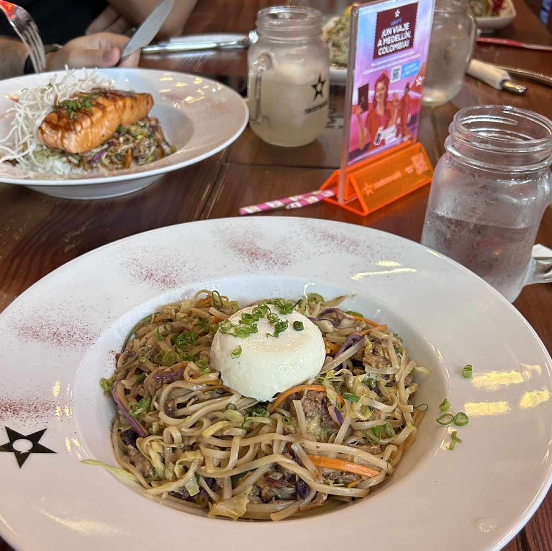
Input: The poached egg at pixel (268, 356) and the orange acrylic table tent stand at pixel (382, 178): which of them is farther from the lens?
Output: The orange acrylic table tent stand sits farther back.
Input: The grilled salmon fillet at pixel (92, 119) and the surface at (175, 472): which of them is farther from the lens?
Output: The grilled salmon fillet at pixel (92, 119) sits farther back.
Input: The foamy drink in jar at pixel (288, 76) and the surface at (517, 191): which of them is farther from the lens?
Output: The foamy drink in jar at pixel (288, 76) sits farther back.
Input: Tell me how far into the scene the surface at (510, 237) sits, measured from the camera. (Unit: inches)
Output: Approximately 22.0 inches.
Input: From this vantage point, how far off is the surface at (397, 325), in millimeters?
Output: I'd estimate 539 millimeters.
